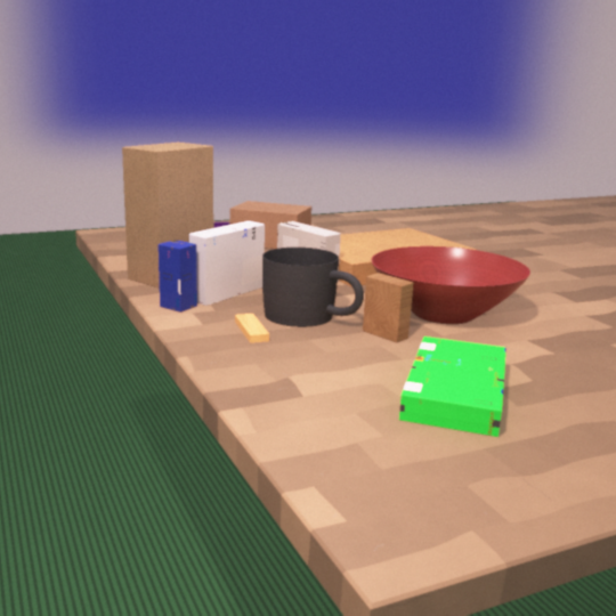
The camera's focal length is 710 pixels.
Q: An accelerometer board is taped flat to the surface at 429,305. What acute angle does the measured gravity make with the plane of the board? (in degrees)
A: Approx. 44 deg
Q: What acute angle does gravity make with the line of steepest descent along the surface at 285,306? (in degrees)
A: Approx. 4 deg
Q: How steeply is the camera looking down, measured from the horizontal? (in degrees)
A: Approx. 18 deg
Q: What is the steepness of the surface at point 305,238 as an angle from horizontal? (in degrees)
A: Approx. 90 deg
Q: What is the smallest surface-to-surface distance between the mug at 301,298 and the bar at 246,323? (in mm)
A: Approx. 16 mm
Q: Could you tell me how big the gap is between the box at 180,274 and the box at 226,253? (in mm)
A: Approx. 9 mm
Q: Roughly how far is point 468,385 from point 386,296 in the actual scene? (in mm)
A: Approx. 177 mm
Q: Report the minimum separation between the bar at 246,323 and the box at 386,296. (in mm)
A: Approx. 110 mm
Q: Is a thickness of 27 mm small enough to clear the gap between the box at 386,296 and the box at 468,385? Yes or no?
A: Yes
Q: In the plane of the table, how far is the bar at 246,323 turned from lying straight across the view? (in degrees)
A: Approx. 71 deg
